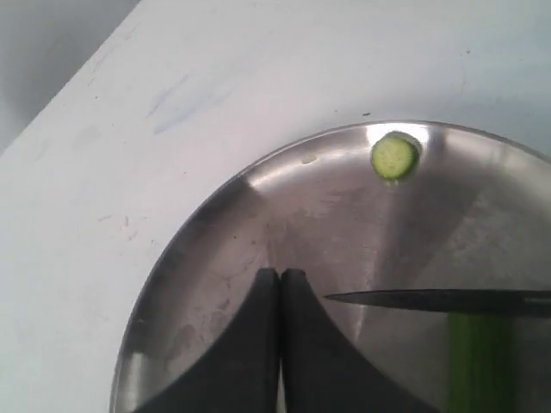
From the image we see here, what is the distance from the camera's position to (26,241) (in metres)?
0.355

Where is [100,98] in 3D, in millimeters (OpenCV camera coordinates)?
(-175, -89, 429)

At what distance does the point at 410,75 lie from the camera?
278 millimetres

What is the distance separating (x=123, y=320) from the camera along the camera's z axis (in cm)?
26.3

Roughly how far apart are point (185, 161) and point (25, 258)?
6.08 inches

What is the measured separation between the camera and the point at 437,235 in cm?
20.9

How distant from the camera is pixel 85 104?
1.429 ft

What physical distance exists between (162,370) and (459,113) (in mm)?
222

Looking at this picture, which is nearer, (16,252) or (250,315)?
(250,315)

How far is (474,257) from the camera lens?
196 millimetres

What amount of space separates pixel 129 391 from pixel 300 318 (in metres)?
0.187

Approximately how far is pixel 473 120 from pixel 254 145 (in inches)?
5.49

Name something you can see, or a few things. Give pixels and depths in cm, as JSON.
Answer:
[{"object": "blurred vegetable", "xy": [478, 362], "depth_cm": 17.1}]

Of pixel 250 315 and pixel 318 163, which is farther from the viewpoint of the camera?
pixel 318 163

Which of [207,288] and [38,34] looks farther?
[38,34]

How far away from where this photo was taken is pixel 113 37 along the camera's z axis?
0.493 metres

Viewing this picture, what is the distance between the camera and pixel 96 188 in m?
0.352

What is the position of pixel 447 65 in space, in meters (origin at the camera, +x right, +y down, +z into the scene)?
(0.109, -0.077, 0.270)
